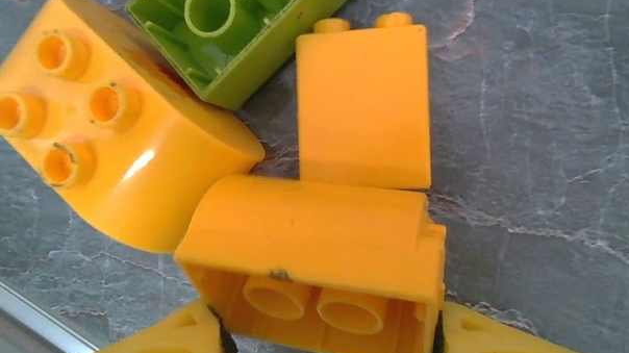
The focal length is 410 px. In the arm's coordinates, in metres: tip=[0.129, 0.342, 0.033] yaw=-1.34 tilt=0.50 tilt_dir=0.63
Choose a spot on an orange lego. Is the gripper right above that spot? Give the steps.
Orange lego: pixel (365, 125)
Where the gripper would land: (339, 326)
Gap right in the image ≈ 0.005 m
Gap up in the image ≈ 0.047 m
Image right, in the arm's axes = (cos(yaw), sin(yaw)) = (cos(-1.34), sin(-1.34)) = (0.229, -0.973)
Image up, in the arm's axes = (-sin(yaw), cos(yaw)) = (0.973, 0.229)
Move = gap right × image right + gap up × image up = 0.005 × (0.229, -0.973) + 0.047 × (0.973, 0.229) = (0.047, 0.006) m
Goal = tip + move = (0.129, 0.342) + (0.047, 0.006) = (0.176, 0.348) m
Distance to move = √(0.047² + 0.006²) = 0.047 m
Lined up (within 0.02 m)? 0.047 ≥ 0.02, so no
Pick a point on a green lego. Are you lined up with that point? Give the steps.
Green lego: pixel (225, 9)
Where the gripper would land: (339, 326)
Gap right in the image ≈ -0.029 m
Gap up in the image ≈ 0.077 m
Image right, in the arm's axes = (cos(yaw), sin(yaw)) = (cos(-1.34), sin(-1.34)) = (0.229, -0.973)
Image up, in the arm's axes = (-sin(yaw), cos(yaw)) = (0.973, 0.229)
Move = gap right × image right + gap up × image up = -0.029 × (0.229, -0.973) + 0.077 × (0.973, 0.229) = (0.068, 0.046) m
Goal = tip + move = (0.129, 0.342) + (0.068, 0.046) = (0.197, 0.388) m
Distance to move = √(0.068² + 0.046²) = 0.082 m
Lined up (within 0.02 m)? 0.082 ≥ 0.02, so no
